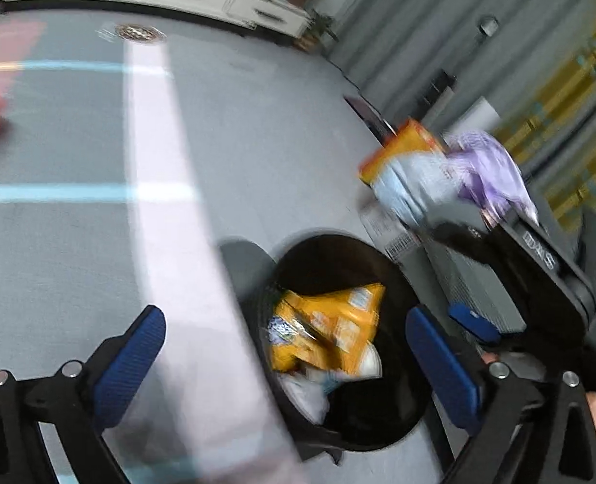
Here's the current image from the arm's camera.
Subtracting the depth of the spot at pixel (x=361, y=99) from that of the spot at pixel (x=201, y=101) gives -1048 mm.
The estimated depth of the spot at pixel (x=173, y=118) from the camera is 279 mm.
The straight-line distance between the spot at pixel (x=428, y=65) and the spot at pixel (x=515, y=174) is 1207 mm.
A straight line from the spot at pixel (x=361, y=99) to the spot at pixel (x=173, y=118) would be 2116 mm long.
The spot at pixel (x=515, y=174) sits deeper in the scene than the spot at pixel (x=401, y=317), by 610 mm.
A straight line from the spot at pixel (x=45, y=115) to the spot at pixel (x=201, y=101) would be 934 mm long.
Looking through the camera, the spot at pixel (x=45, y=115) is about 187 mm away.
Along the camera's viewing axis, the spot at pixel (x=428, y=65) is 1682 mm out.
